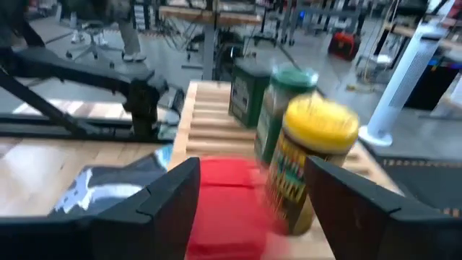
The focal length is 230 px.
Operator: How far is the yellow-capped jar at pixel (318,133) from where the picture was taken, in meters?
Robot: Roughly 0.144 m from the viewpoint.
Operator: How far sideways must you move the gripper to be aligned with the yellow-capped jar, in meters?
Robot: Around 0.044 m right.
